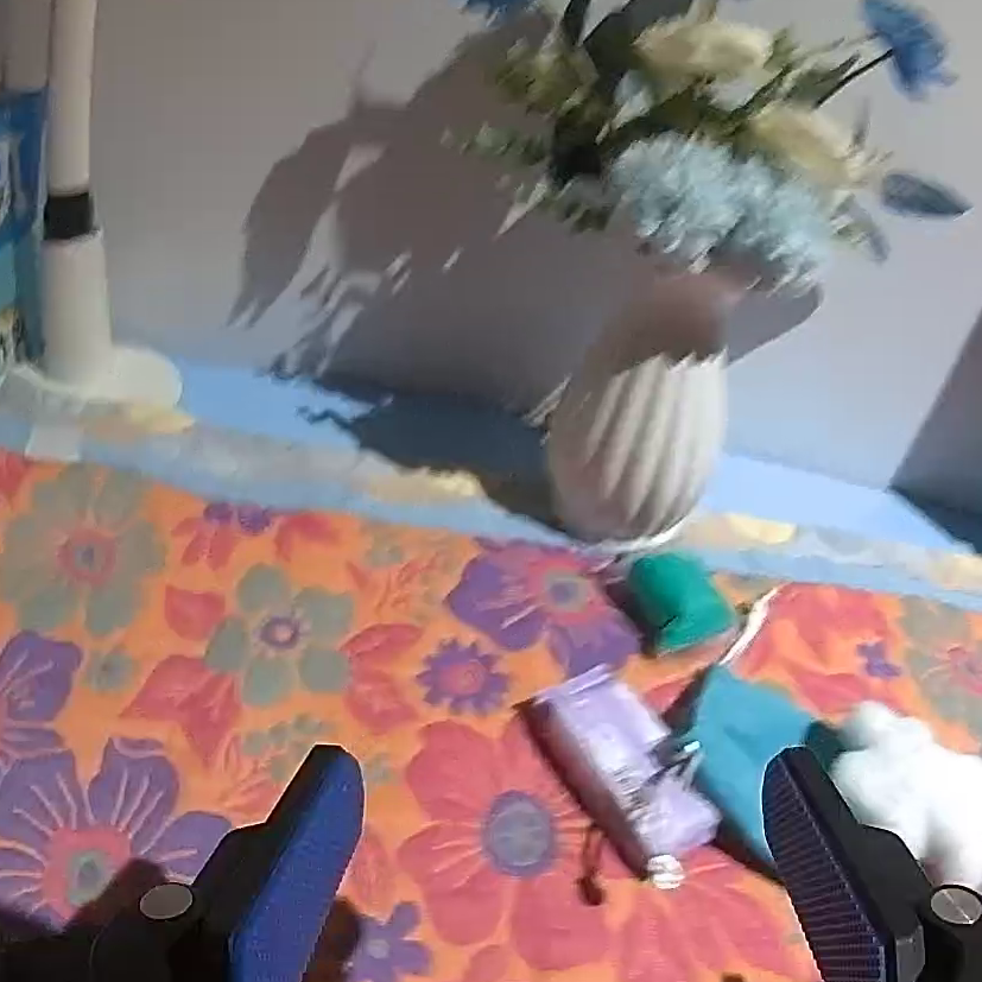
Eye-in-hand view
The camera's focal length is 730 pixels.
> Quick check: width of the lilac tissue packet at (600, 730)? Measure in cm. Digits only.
4.3
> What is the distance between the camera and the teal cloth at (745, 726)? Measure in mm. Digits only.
312
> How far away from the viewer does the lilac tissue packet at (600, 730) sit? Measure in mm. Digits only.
281
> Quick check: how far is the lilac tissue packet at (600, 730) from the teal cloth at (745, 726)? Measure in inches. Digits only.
2.9
